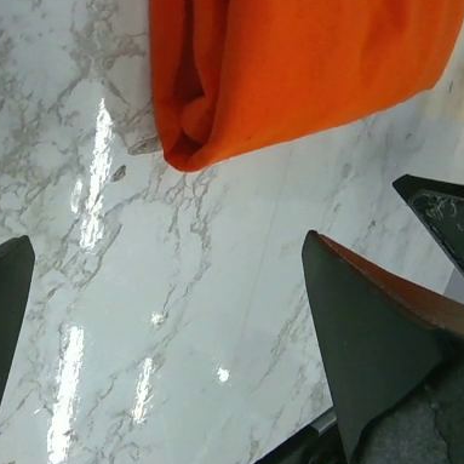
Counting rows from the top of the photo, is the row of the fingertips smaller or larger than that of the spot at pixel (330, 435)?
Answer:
The row number is smaller for the fingertips.
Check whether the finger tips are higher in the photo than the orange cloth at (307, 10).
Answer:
No.
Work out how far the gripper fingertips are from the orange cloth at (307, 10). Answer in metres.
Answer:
My estimate: 0.104 m.
